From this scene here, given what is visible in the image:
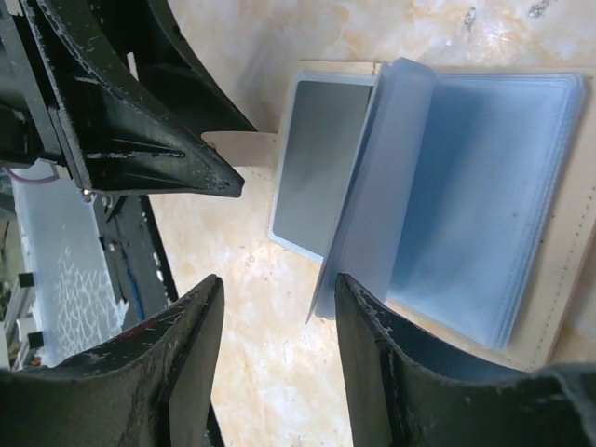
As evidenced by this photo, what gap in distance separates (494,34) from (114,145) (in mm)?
179

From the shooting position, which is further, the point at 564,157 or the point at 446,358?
the point at 564,157

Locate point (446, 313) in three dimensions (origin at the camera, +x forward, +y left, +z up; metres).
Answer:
(0.164, -0.060, -0.036)

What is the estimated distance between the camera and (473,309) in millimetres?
156

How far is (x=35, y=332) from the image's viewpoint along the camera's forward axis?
0.718 meters

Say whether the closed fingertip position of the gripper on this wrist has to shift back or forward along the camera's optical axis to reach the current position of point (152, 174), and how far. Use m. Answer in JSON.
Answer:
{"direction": "forward", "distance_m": 0.068}

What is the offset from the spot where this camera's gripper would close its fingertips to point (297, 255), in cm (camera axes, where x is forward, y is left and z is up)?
(8.5, -0.7, 0.3)

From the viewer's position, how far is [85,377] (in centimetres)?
5.1

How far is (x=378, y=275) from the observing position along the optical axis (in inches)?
6.17

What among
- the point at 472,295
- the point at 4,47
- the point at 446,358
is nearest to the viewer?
the point at 446,358

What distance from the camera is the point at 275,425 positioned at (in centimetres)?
25.7

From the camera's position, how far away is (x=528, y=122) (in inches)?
5.64

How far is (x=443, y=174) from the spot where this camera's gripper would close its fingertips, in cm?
7.9

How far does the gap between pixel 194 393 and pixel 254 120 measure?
0.190 meters

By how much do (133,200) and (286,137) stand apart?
243 mm

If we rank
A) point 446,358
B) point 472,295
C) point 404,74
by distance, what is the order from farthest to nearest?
point 472,295 > point 404,74 > point 446,358

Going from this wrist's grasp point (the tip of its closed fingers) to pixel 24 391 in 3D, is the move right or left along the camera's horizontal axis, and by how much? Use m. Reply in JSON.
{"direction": "left", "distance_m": 0.020}

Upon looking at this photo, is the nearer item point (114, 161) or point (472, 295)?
point (472, 295)

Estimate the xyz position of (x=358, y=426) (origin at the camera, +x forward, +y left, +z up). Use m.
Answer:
(0.107, -0.016, -0.054)

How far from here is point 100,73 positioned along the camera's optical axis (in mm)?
171

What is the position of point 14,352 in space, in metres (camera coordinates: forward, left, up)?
(0.860, 0.623, -0.283)

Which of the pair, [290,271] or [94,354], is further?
[290,271]

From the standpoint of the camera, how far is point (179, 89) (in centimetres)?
22.7

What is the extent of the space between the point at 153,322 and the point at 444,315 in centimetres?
11.8

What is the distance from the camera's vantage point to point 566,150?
136mm

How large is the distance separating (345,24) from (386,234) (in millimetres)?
114

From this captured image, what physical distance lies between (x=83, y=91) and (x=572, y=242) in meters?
0.212
